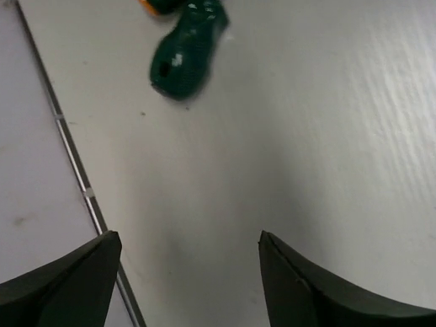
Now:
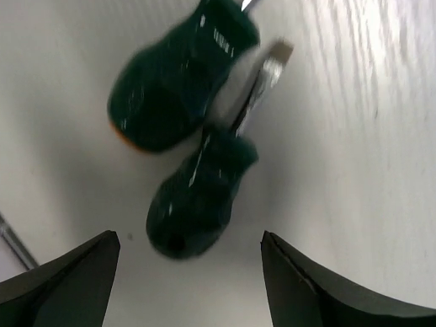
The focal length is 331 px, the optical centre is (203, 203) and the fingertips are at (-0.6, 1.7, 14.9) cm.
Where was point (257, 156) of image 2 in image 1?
[228, 19]
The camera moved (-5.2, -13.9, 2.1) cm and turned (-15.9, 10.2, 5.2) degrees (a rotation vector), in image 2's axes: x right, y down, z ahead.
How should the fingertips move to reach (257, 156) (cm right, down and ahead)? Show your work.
Same point in image 1: (228, 19)
Lens distortion: small
Without the rotation = (228, 19) rotated by (15.9, -10.2, -5.2) degrees = (142, -129)
Parallax in y = -129 − 156 = -285 px
Pixels from centre = -129 − 203 = -332 px
Depth = (focal length × move down − pixels from centre × move ahead) ÷ parallax = (331 × (-13.9) − (-332) × 2.1) ÷ (-285) = (-4600.9 − (-697.2)) ÷ (-285) = -3903.7 ÷ (-285) = 13.7 cm
Right of the camera = (x − centre x) × depth ÷ focal length = (257 − 203) × 13.7 ÷ 331 = 2.2 cm
Down from the camera = (y − centre y) × depth ÷ focal length = (156 − 203) × 13.7 ÷ 331 = -1.9 cm
Offset = (right, down, depth) − fingertips = (2.2, -1.9, 13.7) − (-0.6, 1.7, 14.9) = (2.8, -3.6, -1.2) cm
If I closed now, would that point be between the fingertips? no
